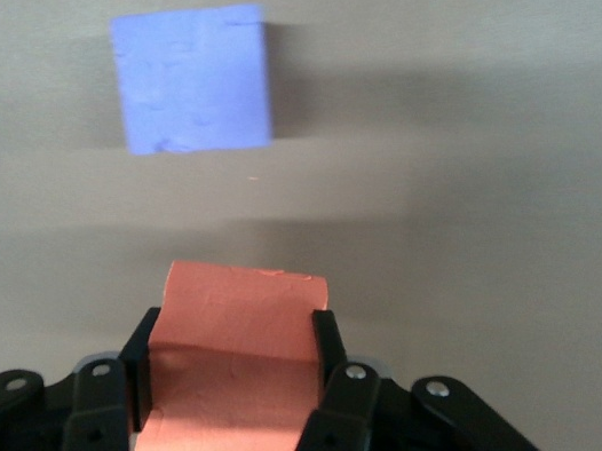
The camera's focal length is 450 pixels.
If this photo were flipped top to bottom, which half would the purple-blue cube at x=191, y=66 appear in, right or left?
left

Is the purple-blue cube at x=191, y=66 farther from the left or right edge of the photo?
right

